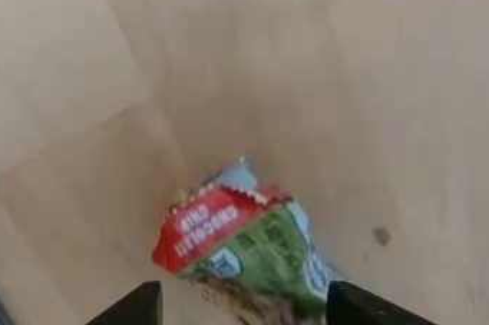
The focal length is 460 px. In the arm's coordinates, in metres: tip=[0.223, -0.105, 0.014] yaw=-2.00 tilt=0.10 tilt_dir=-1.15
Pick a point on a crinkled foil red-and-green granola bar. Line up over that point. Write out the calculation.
Crinkled foil red-and-green granola bar: pixel (260, 278)
Spot straight below the gripper: (246, 299)
Gap right in the image ~ 0.003 m
Gap up in the image ~ 0.006 m
Image right, in the arm's axes = (cos(yaw), sin(yaw)) = (cos(-2.00), sin(-2.00)) = (-0.416, -0.909)
Image up, in the arm's axes = (-sin(yaw), cos(yaw)) = (0.909, -0.416)
Move = gap right * image right + gap up * image up = 0.003 * (-0.416, -0.909) + 0.006 * (0.909, -0.416) = (0.004, -0.005) m
Target = tip + move = (0.223, -0.105) + (0.004, -0.005) = (0.227, -0.110) m
Distance to move = sqrt(0.004**2 + (-0.005)**2) = 0.006 m
Lined up already (within 0.02 m)? 0.006 < 0.02, so yes
